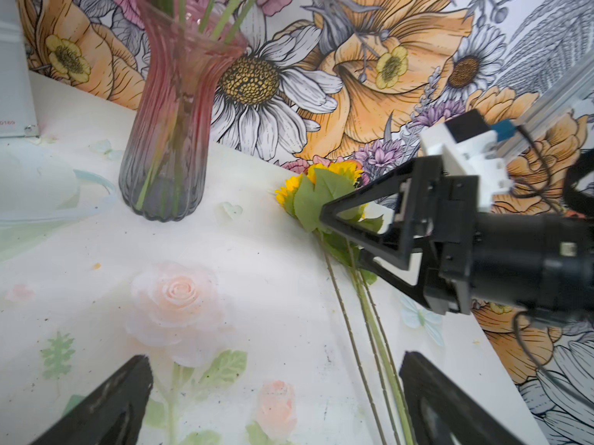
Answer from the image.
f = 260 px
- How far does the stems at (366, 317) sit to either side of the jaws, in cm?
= 13.1 to the right
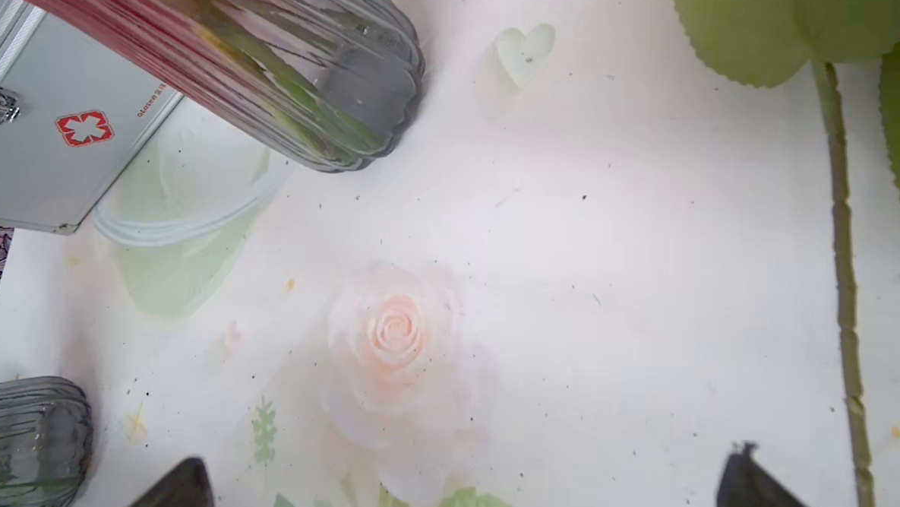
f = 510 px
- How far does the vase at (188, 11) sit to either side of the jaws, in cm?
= 10.7 to the left
